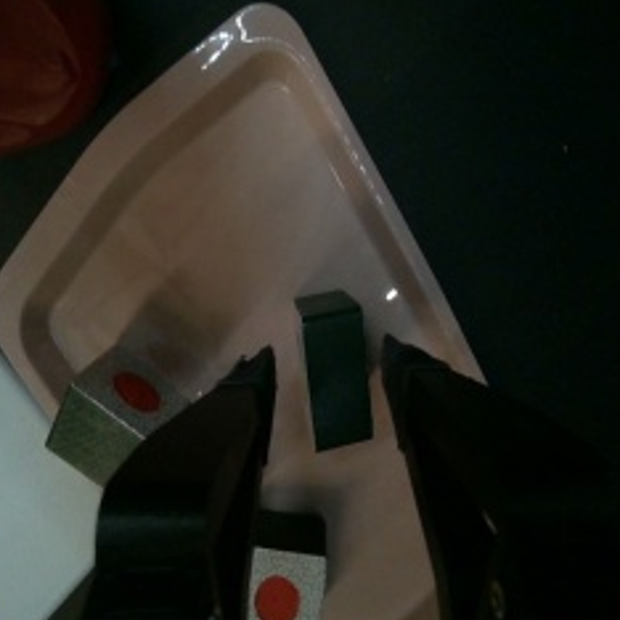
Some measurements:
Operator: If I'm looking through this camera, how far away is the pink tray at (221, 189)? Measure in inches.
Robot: 6.4 in.
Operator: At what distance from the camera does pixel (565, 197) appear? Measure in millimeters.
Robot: 173 mm.
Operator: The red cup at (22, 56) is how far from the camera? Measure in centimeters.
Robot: 11.5 cm.
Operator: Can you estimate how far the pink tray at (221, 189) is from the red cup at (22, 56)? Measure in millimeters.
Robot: 68 mm.
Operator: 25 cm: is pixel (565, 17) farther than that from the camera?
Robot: No.
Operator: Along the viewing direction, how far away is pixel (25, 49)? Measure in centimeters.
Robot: 11.4 cm.
